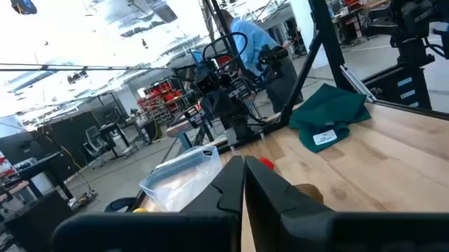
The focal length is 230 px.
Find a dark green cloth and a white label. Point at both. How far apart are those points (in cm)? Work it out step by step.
Dark green cloth: pixel (334, 108), depth ~ 59.4 cm
White label: pixel (325, 137), depth ~ 55.7 cm
Difference across the image ~ 8.4 cm
Depth difference = 59.4 - 55.7 = 3.7 cm
Total distance = sqrt(difference across the image**2 + depth difference**2) = sqrt(8.4**2 + 3.7**2) = 9.2 cm
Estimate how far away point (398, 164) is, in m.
0.37
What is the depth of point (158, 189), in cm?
73.6
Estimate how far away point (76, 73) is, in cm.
476.1
